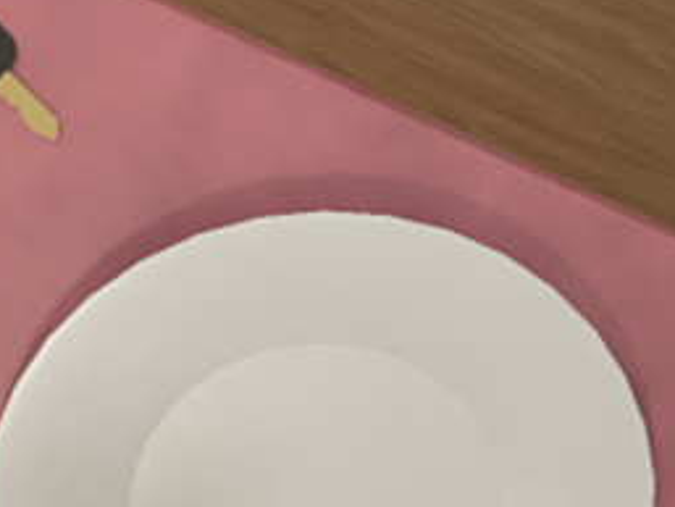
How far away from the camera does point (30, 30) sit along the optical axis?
316 millimetres

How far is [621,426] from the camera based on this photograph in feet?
1.181

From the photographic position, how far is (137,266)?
0.325 metres

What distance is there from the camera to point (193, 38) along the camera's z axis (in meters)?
0.322

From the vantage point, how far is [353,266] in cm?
33.6

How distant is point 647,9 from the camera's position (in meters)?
0.978

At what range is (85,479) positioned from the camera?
35.1cm

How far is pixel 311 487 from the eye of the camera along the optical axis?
0.367 metres

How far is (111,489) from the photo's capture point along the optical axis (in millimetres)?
356
